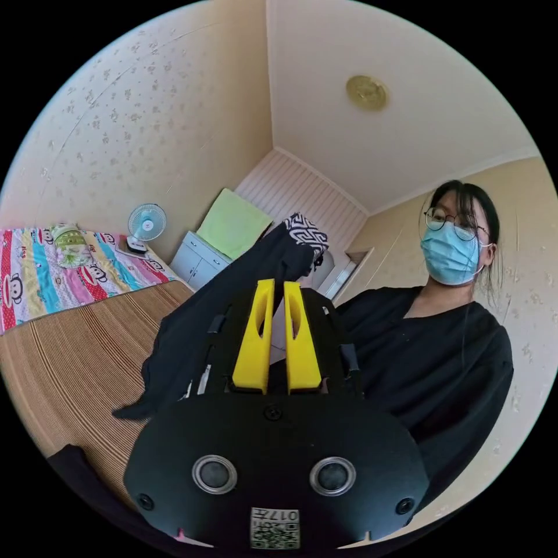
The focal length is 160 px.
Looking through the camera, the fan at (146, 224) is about 1.1 m away.
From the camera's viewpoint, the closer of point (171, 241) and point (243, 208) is point (171, 241).
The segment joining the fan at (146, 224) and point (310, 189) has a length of 2.6 m.
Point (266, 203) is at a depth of 2.6 m.
